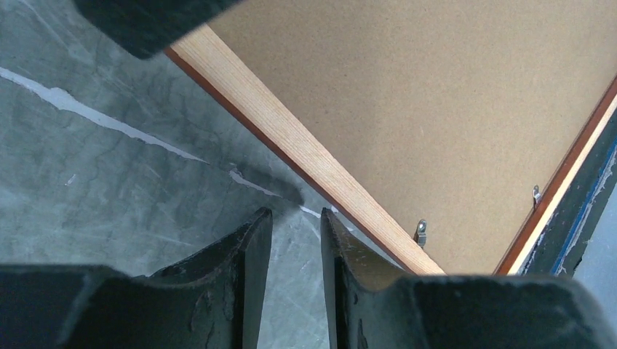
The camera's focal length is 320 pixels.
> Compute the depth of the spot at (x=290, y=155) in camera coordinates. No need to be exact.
~13 cm
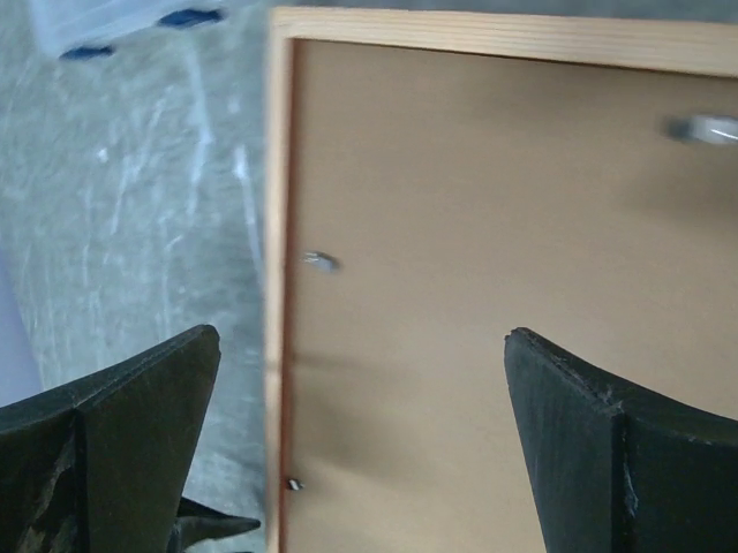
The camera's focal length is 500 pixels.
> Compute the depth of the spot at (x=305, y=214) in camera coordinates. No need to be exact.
~30 cm
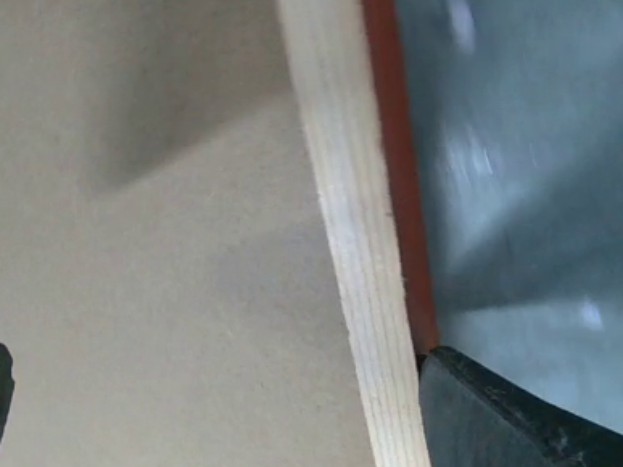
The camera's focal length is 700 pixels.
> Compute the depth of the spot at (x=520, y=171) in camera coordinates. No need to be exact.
~14 cm
